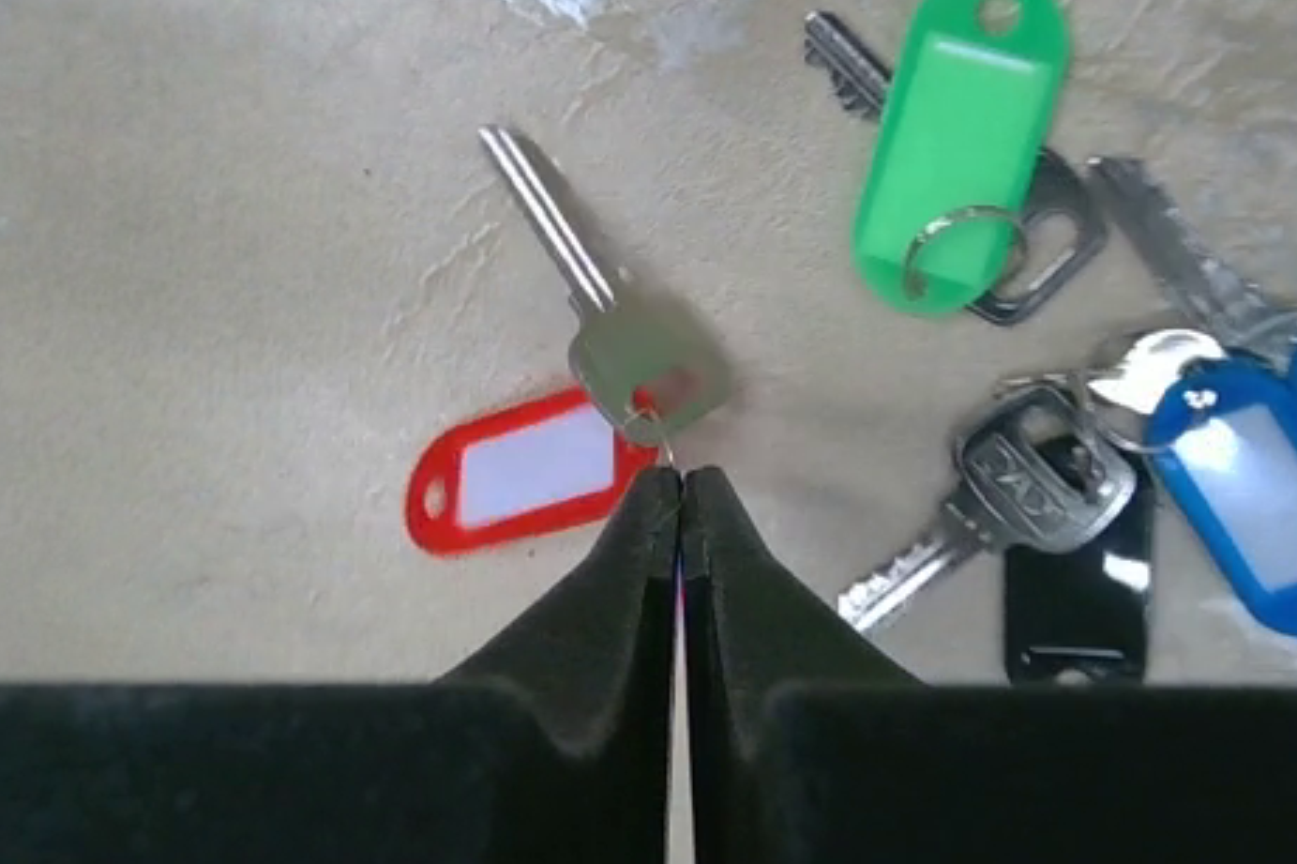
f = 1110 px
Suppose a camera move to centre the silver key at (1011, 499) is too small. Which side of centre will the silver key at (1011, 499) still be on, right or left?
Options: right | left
right
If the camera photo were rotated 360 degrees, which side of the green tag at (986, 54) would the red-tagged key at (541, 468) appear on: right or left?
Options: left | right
left
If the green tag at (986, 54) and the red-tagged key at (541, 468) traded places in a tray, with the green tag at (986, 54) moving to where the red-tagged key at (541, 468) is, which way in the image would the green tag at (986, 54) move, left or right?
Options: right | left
left
